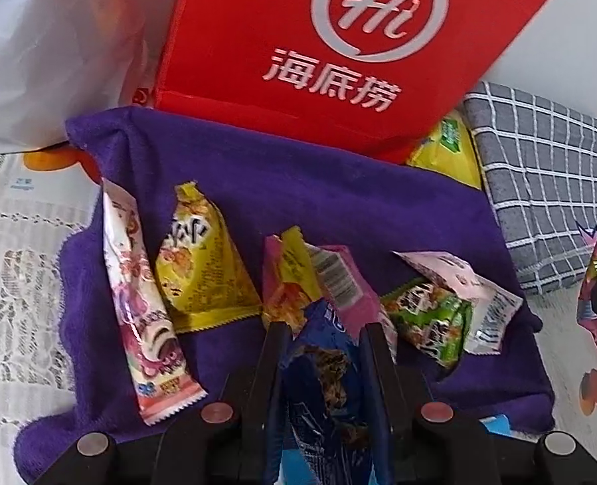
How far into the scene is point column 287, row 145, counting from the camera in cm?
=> 29.1cm.
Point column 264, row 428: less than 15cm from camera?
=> Yes.
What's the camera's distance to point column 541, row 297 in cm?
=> 39.3cm.
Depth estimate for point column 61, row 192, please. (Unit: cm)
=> 23.3cm.
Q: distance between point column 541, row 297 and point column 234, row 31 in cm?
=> 40.1cm.
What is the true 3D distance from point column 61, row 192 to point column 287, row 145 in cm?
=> 16.3cm.
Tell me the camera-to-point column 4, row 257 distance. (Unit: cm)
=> 19.7cm.
